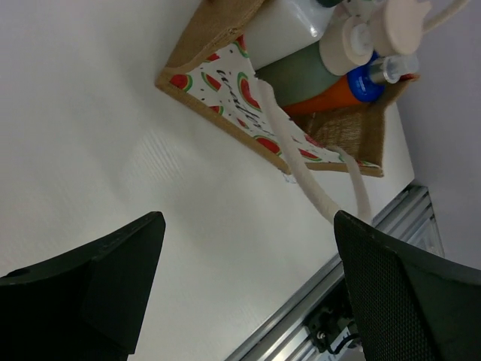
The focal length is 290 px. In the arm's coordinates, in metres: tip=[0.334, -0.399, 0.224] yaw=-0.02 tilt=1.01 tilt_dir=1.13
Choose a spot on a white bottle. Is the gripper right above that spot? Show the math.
White bottle: at (284, 26)
Going straight down, the gripper lands at: (147, 200)
Error right in the picture ≈ 0.069 m
Error up in the picture ≈ 0.143 m
Picture right, in the arm's axes = (cos(yaw), sin(yaw)) = (cos(-0.02), sin(-0.02)) = (1.000, -0.020)
Picture up, in the arm's axes = (-sin(yaw), cos(yaw)) = (0.020, 1.000)
Move = error right · picture right + error up · picture up = 0.069 · (1.000, -0.020) + 0.143 · (0.020, 1.000) = (0.072, 0.142) m
New position = tip + move = (0.334, -0.399) + (0.072, 0.142) = (0.406, -0.257) m
Length of the move = √(0.072² + 0.142²) = 0.159 m
Lined up (within 0.02 m)? 0.159 ≥ 0.02, so no
